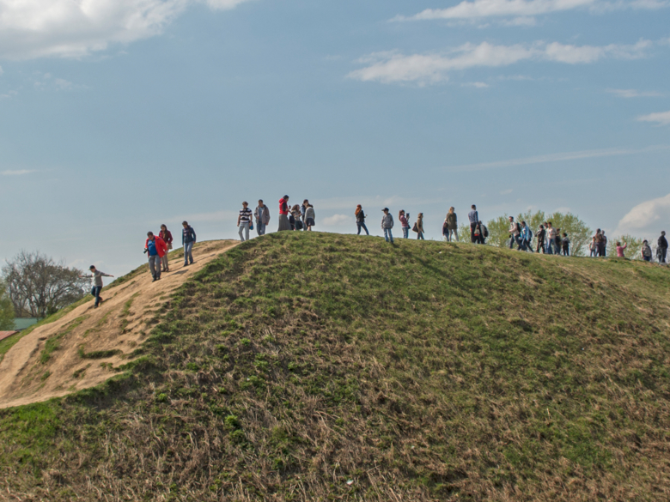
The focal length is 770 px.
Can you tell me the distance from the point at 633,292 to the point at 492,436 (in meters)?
13.1

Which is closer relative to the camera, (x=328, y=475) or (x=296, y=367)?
(x=328, y=475)

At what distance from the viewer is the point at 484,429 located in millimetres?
17627

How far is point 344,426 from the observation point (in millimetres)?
16550

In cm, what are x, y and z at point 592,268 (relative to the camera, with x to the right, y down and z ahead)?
(1007, 64, 3117)

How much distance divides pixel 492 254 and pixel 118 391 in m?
16.2

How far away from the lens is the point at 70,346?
1956 centimetres

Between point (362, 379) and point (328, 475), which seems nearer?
point (328, 475)

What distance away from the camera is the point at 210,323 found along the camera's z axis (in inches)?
762

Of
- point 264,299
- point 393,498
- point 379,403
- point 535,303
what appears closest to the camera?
point 393,498

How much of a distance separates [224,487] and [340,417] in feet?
11.0

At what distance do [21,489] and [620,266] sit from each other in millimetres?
27286

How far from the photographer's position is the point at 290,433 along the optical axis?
1602 cm

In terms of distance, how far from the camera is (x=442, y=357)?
2020cm

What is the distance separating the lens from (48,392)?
1721cm

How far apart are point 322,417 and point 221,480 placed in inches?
116

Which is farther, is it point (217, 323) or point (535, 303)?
point (535, 303)

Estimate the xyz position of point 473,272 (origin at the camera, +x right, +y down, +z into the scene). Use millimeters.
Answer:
(4589, 690, 26189)

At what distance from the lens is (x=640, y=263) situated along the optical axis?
35973 millimetres

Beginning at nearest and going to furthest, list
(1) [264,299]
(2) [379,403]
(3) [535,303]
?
(2) [379,403], (1) [264,299], (3) [535,303]

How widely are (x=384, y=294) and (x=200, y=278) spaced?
5362mm

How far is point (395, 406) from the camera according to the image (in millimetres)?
17622

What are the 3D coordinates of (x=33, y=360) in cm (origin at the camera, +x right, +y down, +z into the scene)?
(-785, 285, 1985)
